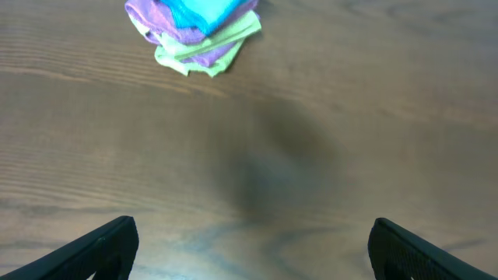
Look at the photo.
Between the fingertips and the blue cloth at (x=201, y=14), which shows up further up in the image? the blue cloth at (x=201, y=14)
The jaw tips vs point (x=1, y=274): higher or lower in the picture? higher
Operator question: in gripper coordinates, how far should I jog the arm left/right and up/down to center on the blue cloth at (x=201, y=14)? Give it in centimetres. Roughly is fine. 6 cm to the left, then 8 cm up
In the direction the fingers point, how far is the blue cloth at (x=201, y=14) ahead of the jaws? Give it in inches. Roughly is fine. 11 in
